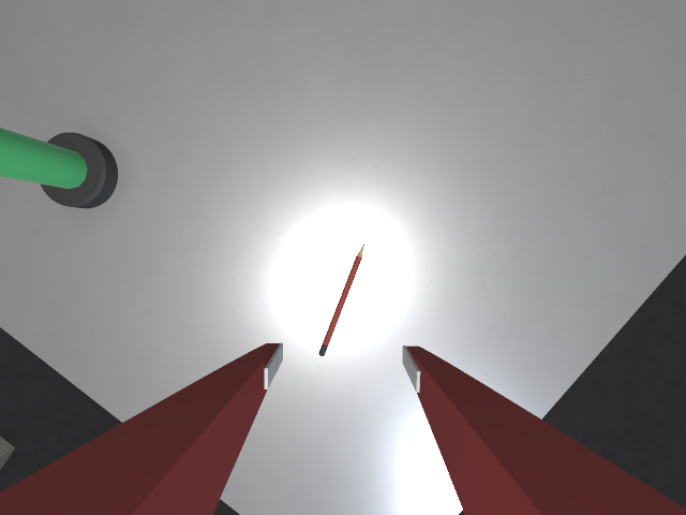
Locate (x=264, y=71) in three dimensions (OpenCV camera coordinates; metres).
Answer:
(-0.096, -0.225, 0.333)

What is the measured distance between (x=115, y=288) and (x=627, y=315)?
0.634 m

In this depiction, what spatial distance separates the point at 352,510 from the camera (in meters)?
0.356

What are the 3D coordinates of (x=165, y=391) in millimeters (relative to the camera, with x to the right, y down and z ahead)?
(-234, 176, 363)

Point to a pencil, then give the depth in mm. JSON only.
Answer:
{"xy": [341, 303], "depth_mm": 336}

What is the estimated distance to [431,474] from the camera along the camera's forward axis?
0.347m

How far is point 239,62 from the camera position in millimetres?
335

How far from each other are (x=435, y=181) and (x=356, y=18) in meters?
0.213

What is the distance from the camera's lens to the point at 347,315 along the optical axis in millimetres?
343

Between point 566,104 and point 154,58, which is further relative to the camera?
point 154,58

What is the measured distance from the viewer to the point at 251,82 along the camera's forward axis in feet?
1.099

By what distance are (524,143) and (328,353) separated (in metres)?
0.344

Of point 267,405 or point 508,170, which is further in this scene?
point 267,405

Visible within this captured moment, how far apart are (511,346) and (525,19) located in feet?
1.240

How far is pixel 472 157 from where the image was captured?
32.4cm

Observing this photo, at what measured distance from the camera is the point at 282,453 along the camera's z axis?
0.358 m

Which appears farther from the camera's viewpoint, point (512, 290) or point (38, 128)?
point (38, 128)

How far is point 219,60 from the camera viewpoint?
0.336 metres
